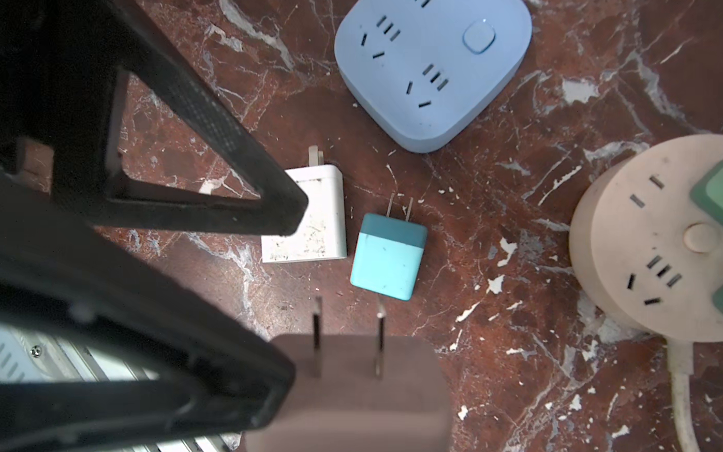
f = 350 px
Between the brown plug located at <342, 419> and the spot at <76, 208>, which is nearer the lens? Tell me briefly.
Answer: The brown plug located at <342, 419> sits closer.
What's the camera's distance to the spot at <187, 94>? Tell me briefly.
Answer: I'd say 96 mm.
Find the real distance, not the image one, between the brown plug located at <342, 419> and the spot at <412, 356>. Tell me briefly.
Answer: approx 21 mm
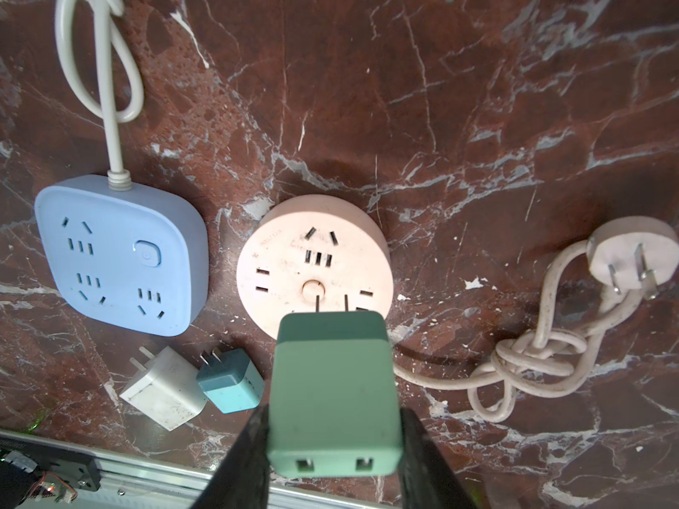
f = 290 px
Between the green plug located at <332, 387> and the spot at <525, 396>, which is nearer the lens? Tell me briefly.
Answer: The green plug located at <332, 387> sits closer.
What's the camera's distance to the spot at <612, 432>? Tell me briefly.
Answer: I'd say 265 mm.
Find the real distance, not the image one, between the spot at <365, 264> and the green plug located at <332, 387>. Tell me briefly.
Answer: approx 90 mm
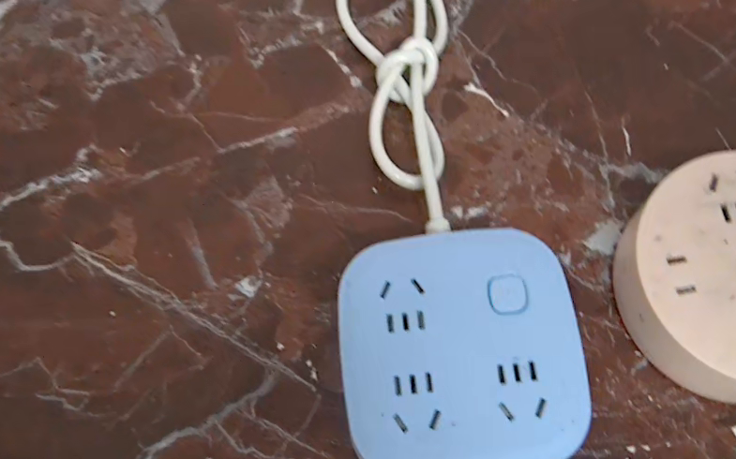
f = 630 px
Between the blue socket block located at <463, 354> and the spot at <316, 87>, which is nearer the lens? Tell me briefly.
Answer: The blue socket block located at <463, 354> sits closer.
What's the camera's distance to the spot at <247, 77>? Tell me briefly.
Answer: I'd say 355 mm.
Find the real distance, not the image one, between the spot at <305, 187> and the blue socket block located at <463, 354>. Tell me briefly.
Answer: approx 120 mm
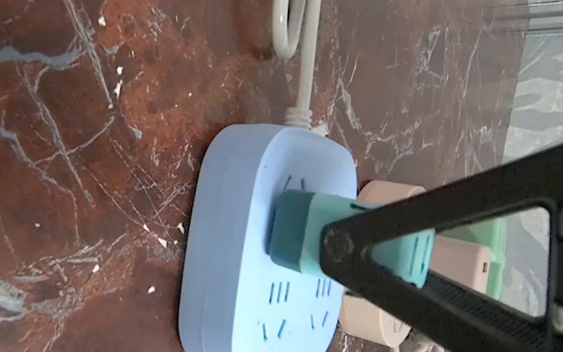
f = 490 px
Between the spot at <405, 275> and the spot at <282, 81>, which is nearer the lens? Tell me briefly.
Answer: The spot at <405, 275> sits closer.
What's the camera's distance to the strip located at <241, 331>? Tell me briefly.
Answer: I'd say 188 mm.
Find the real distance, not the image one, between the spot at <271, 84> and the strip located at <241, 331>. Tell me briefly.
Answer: approx 108 mm
